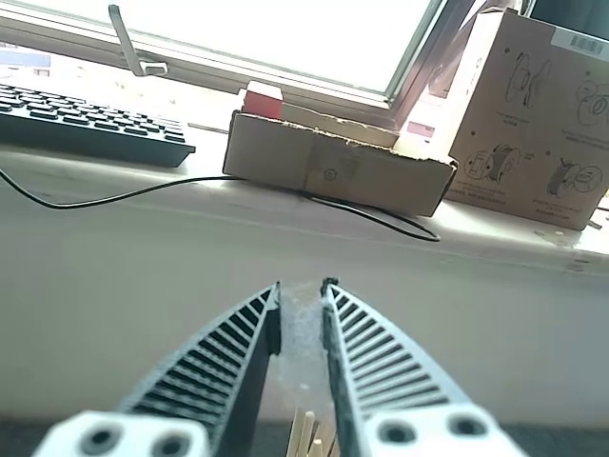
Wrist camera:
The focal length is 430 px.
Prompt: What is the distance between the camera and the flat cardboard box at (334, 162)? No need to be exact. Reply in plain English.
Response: The camera sees the flat cardboard box at (334, 162) at a depth of 34 cm.

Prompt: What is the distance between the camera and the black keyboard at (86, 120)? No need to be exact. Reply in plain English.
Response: The camera sees the black keyboard at (86, 120) at a depth of 31 cm.

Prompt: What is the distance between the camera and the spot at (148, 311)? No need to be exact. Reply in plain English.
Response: The camera sees the spot at (148, 311) at a depth of 39 cm.

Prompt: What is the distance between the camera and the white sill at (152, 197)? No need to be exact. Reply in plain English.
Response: The camera sees the white sill at (152, 197) at a depth of 32 cm.

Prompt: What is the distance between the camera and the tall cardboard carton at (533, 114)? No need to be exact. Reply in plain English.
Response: The camera sees the tall cardboard carton at (533, 114) at a depth of 42 cm.

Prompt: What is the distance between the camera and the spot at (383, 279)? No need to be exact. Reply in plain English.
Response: The camera sees the spot at (383, 279) at a depth of 42 cm.

